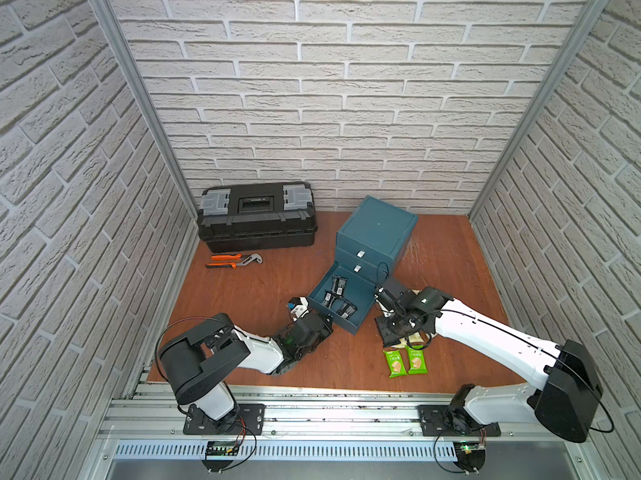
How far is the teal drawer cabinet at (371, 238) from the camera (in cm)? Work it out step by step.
Opposite edges: (355, 271), (387, 204)
Physical span ≈ 24.5 cm
Apparent span = √((387 - 355)² + (271 - 204)²) = 74 px
Focal length ≈ 290 px
Distance from the camera = focal length · physical span / apparent span = 290 · 24.5 / 74 = 96.0 cm
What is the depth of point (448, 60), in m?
0.813
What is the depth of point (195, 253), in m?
1.114
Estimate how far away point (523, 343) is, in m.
0.464
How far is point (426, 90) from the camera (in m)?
0.875
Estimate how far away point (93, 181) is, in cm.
69.8
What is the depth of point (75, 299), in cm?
65.2
